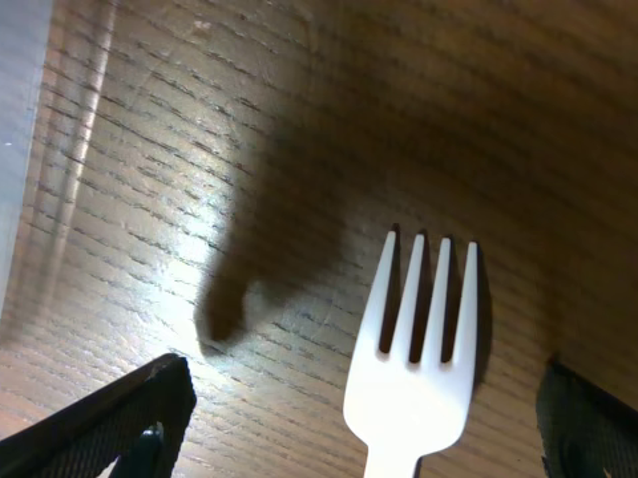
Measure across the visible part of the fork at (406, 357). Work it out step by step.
Real size ~ 2.4 cm
Edges: (354, 350), (473, 367)
Apparent size = sqrt((473 - 354)**2 + (367 - 350)**2) = 120 px
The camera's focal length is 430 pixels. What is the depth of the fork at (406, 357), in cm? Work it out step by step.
Depth = focal length * real size / apparent size = 430 * 2.4 / 120 = 8.6 cm
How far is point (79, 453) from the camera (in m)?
0.061
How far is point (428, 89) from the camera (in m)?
0.071
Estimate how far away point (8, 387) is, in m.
0.116
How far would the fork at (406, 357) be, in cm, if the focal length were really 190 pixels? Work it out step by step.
Depth = focal length * real size / apparent size = 190 * 2.4 / 120 = 3.8 cm
